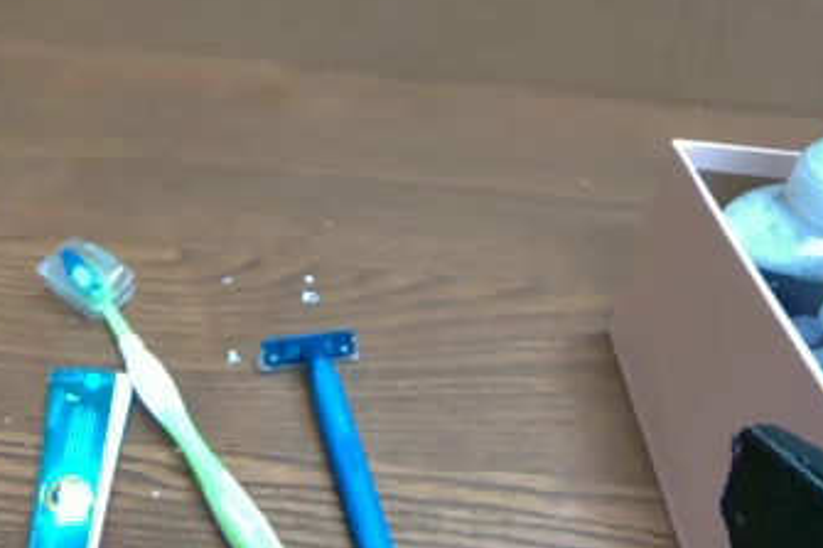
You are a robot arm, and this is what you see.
Query: Suppose a robot must pull the toothbrush at pixel (74, 276), not push it, so it ends up further off-centre in the image. Which side of the toothbrush at pixel (74, 276) should the gripper hold, left or right? Return JSON.
Result: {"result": "left"}
Query: Calling sorted(objects, key=lambda o: o.y) on pixel coordinates with y pointing down, which is first, the toothbrush at pixel (74, 276) or the teal printed toothpaste tube at pixel (89, 391)? Return JSON.
Result: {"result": "the toothbrush"}
Query: If someone crossed the toothbrush at pixel (74, 276) over to the gripper's opposite side, would it move left or right as seen by the camera? Return JSON.
Result: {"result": "right"}
Query: Relative to the gripper in the camera image, which side does the teal printed toothpaste tube at pixel (89, 391) occupy, right or left? Return JSON.
Result: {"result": "left"}
